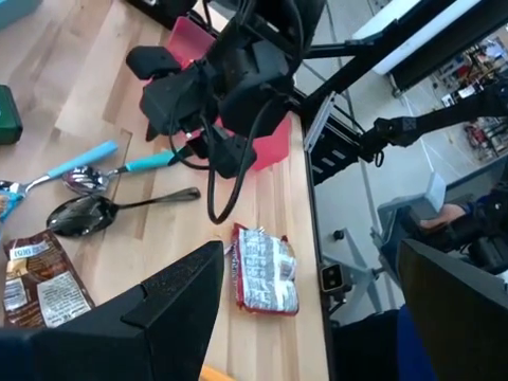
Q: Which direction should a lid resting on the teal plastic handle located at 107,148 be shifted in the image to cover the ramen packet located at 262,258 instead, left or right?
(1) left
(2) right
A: 2
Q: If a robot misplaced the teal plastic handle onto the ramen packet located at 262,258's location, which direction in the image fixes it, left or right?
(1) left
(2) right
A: 1
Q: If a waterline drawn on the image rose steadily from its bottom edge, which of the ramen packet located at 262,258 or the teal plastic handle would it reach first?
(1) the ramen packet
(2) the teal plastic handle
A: 1
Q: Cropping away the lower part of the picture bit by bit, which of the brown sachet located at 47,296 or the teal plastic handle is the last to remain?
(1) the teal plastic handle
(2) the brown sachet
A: 1
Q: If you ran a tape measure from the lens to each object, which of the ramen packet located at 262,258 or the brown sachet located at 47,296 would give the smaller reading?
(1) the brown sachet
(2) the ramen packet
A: 1
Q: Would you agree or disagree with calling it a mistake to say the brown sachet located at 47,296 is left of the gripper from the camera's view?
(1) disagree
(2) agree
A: 1
